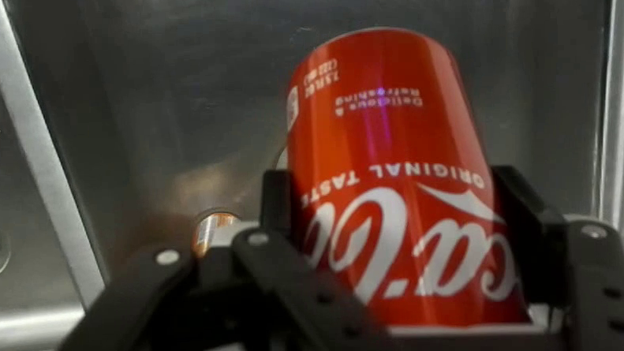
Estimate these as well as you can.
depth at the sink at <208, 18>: 45.1 centimeters.
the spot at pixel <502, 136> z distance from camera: 50.1 centimeters.
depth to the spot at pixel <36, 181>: 37.5 centimeters.
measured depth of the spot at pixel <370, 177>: 13.6 centimeters.
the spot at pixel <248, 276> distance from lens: 11.5 centimeters.
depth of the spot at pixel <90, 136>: 41.4 centimeters.
